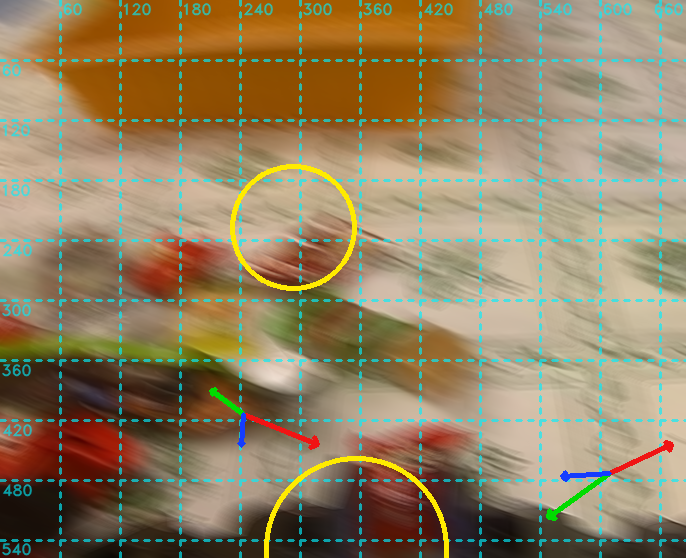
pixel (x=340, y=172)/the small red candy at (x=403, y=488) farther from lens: Pixel (x=340, y=172).
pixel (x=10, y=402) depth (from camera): 7.1 inches.
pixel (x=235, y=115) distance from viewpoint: 13.6 inches.
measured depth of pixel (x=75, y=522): 6.4 inches.
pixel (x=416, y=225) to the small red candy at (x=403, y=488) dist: 5.7 inches.
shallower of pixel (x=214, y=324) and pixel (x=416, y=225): Pixel (x=214, y=324).
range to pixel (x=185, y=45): 11.5 inches.
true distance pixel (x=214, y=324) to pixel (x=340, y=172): 4.5 inches.
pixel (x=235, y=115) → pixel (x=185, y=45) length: 2.4 inches.
